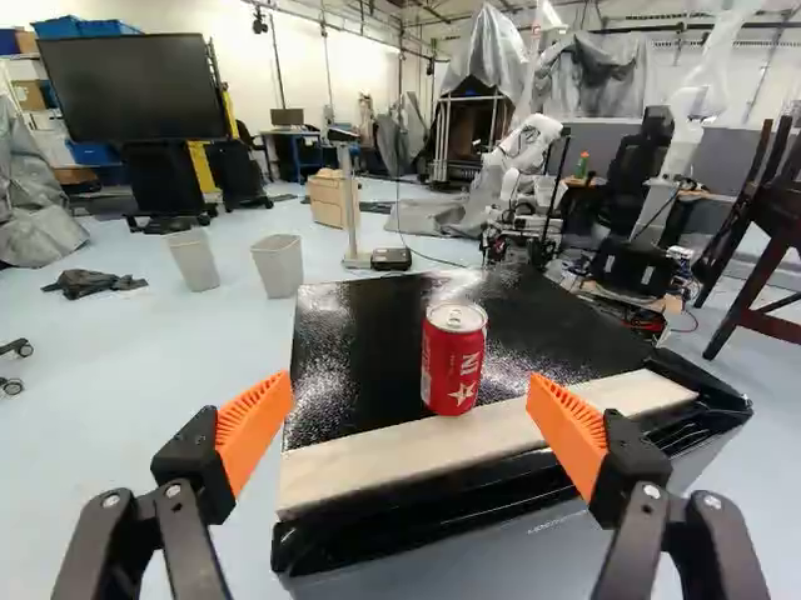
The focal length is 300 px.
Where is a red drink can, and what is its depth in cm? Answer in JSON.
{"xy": [456, 359], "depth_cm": 25.9}
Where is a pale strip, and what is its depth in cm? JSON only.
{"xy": [477, 439], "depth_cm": 27.5}
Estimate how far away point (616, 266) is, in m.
1.445
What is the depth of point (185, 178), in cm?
342.4
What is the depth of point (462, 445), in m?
0.270
